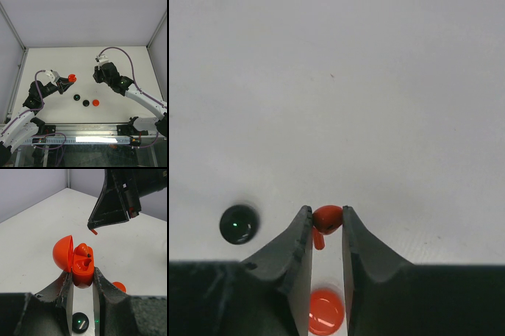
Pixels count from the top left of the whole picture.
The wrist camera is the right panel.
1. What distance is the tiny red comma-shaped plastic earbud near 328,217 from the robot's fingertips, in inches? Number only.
0.4
